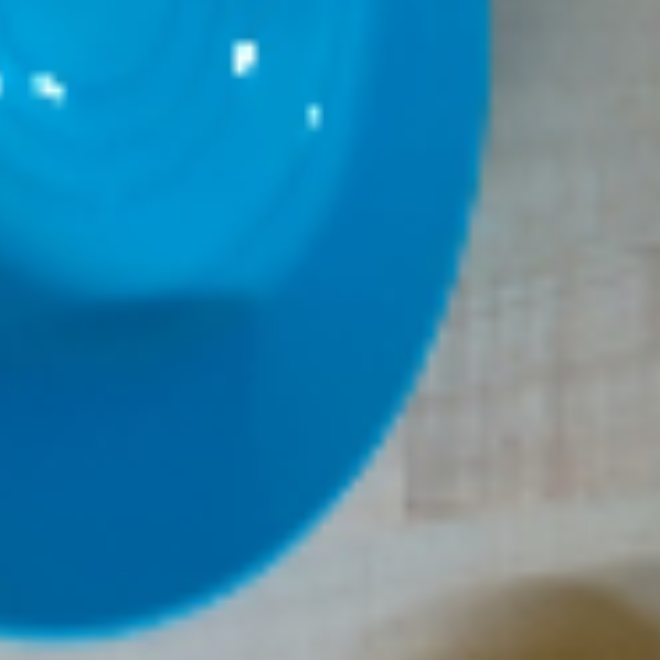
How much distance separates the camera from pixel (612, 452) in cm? 24.4 centimeters
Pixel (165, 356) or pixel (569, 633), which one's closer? pixel (165, 356)
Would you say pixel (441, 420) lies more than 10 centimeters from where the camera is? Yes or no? yes
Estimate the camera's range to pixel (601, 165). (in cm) 22.8 centimeters
